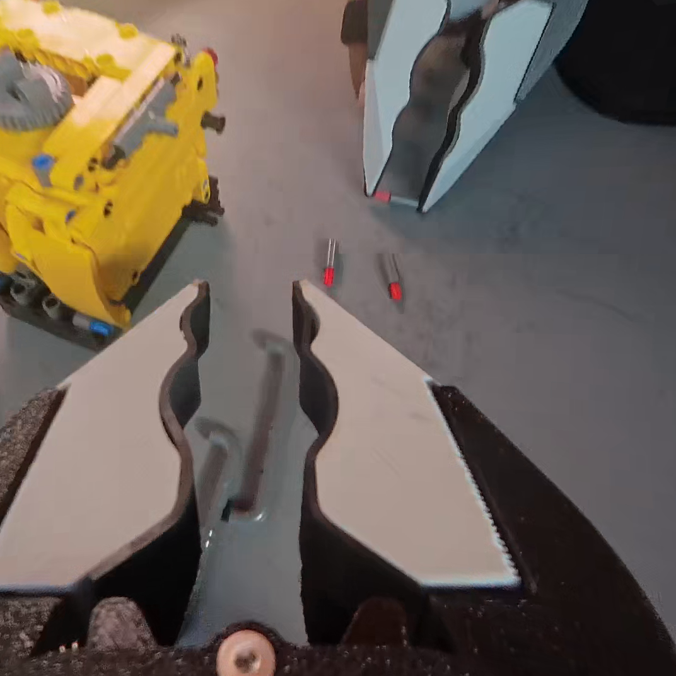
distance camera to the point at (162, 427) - 82 millimetres.
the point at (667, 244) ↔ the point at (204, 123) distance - 254 millimetres.
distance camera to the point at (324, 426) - 107 millimetres.
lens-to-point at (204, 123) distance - 193 millimetres.
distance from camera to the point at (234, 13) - 343 millimetres.
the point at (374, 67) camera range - 250 millimetres.
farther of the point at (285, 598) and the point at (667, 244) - The point at (667, 244).
